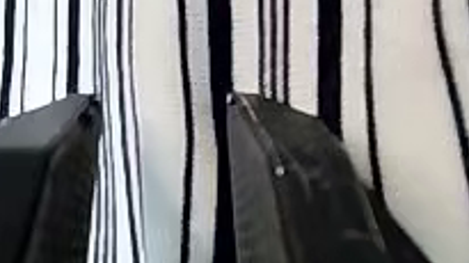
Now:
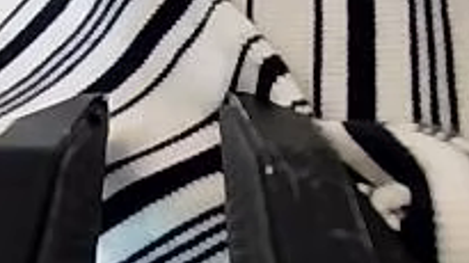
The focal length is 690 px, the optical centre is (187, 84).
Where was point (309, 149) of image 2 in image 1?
on the gripper
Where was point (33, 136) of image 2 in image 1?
on the gripper
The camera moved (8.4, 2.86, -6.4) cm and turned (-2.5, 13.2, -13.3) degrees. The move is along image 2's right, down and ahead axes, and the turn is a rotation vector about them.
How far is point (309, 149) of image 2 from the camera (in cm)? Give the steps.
In image 1: it moves with the camera, so can't triangulate
Depth: about 8.1 cm
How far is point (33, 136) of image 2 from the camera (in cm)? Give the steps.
In image 1: it moves with the camera, so can't triangulate
Depth: about 8.1 cm
